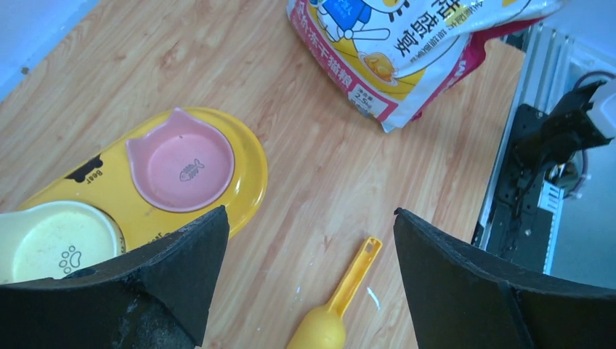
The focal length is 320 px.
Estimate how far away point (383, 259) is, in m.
0.456
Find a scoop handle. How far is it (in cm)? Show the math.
Pixel: (338, 302)
Edges: (333, 312), (375, 237)
Size in the image = sqrt((375 - 333)^2 + (312 - 237)^2) = 86 px
Real size ≈ 11.4 cm
Depth = focal length * real size / size in the image = 320 * 11.4 / 86 = 42.4 cm
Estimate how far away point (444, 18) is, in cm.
34.0
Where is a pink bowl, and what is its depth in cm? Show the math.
Pixel: (180, 156)
Edges: (138, 191), (224, 135)
Size in the image = sqrt((224 - 138)^2 + (191 - 135)^2) = 103 px
Real size ≈ 12.8 cm
Depth = focal length * real size / size in the image = 320 * 12.8 / 103 = 39.8 cm
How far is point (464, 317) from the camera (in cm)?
8.2
